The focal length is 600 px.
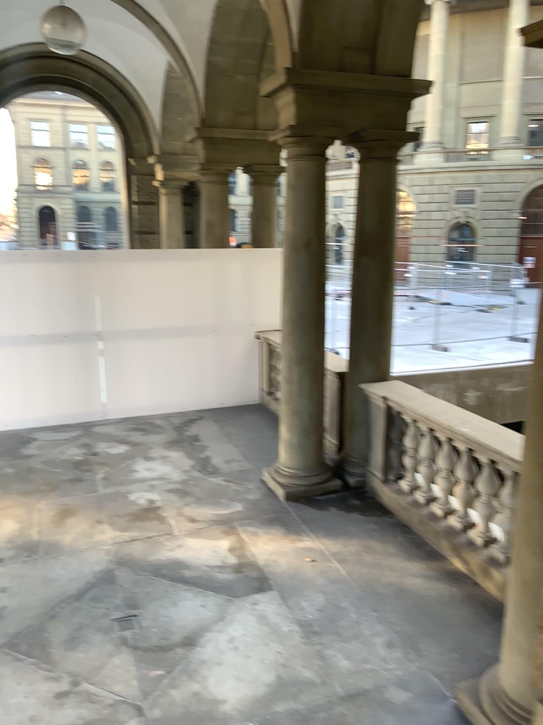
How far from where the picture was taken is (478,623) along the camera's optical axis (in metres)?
3.63

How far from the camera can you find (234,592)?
3961 mm

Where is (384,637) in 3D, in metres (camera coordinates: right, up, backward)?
(0.67, -1.65, -3.52)

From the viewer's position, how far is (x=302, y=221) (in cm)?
499

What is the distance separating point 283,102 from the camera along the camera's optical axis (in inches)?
192

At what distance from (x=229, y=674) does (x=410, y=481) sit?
2277 millimetres

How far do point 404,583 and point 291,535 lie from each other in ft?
3.21

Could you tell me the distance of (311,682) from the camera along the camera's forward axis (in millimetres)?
3168

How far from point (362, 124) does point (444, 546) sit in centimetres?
336

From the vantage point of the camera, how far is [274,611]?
12.3 feet

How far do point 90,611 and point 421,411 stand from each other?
2.75 m

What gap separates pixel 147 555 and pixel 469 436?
2445mm

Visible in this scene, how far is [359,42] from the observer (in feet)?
15.5

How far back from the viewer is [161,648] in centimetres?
344

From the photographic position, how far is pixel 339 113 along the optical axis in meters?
4.86

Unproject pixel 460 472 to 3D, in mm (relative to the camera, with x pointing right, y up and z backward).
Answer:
(1353, -840, -4277)

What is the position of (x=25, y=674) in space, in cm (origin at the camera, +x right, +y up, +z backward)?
(-131, -170, -322)
